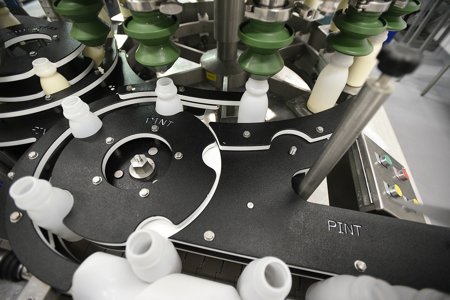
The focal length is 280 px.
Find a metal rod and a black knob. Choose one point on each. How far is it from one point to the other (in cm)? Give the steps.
Metal rod: pixel (346, 132), depth ≈ 47.4 cm
Black knob: pixel (398, 59), depth ≈ 36.6 cm
Offset in the image plane ≈ 9.2 cm
Depth offset = 47.4 − 36.6 = 10.8 cm
Straight-line distance = √(offset in the image plane² + depth offset²) = √(9.2² + 10.8²) = 14.2 cm
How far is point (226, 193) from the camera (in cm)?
68.3
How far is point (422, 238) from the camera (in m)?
0.632
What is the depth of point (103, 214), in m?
0.617
